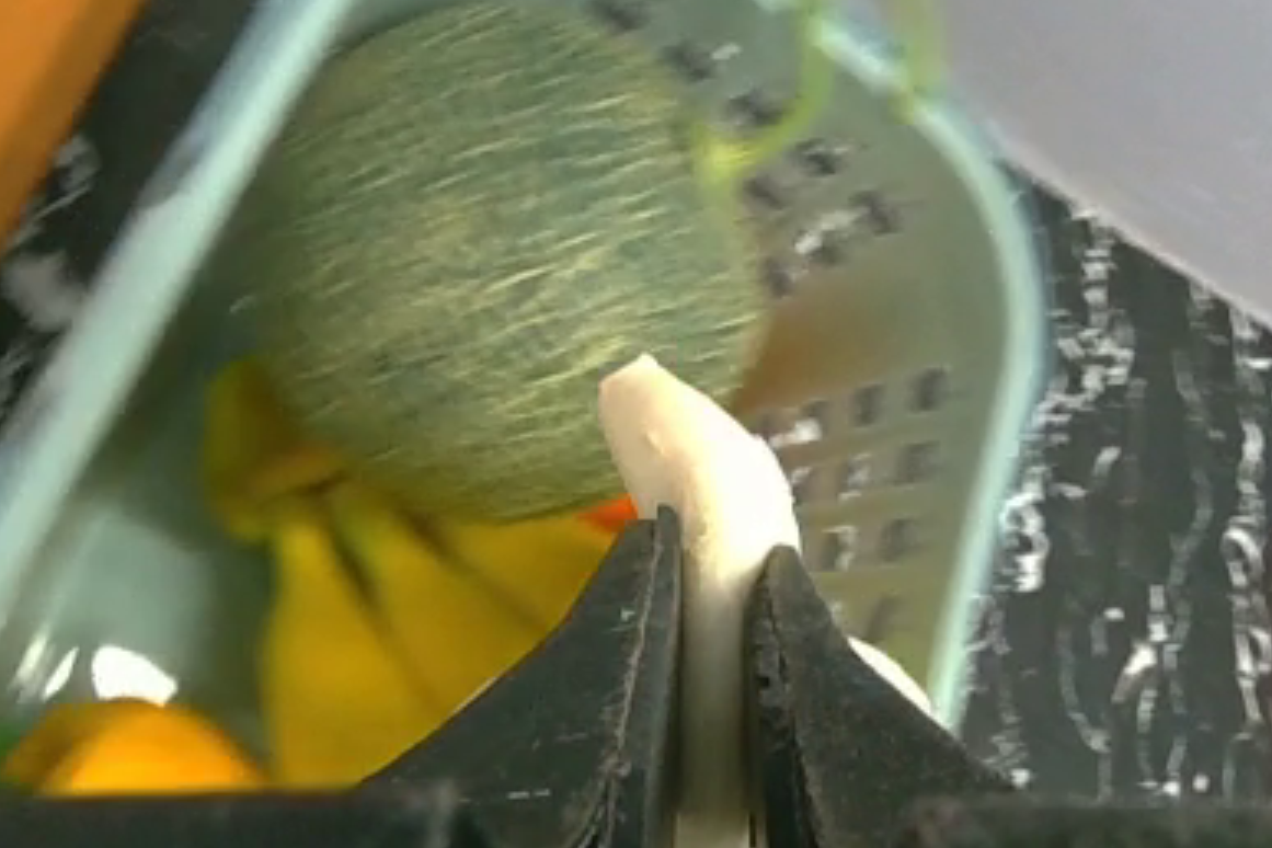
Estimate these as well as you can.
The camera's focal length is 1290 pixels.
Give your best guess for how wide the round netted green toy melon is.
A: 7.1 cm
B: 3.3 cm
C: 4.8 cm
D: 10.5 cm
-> D
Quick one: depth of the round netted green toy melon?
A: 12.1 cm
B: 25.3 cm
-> B
